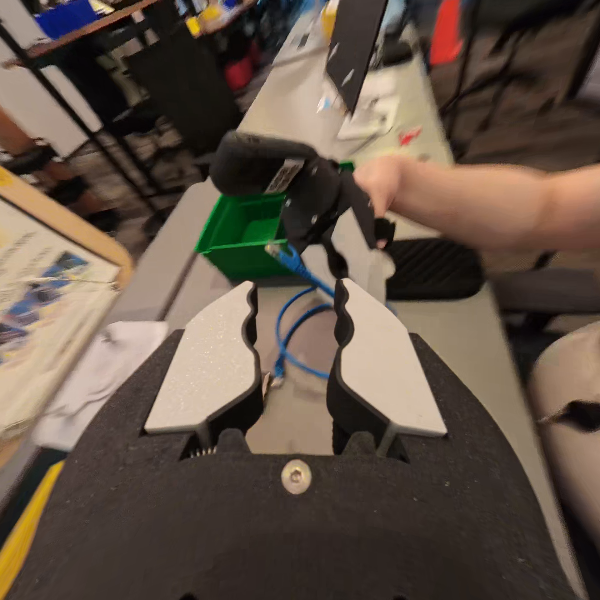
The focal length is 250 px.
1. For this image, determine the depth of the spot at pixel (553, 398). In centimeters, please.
The camera is 33.1 cm from the spot at pixel (553, 398).
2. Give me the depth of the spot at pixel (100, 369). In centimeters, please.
Close to 46.2 cm.
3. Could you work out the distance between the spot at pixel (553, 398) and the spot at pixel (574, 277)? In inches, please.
Best guess: 10.9 in.
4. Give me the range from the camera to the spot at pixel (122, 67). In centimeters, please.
Approximately 255.3 cm.
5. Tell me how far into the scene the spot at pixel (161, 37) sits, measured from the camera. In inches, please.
Around 44.1 in.
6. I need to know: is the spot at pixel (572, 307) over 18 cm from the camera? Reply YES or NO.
YES
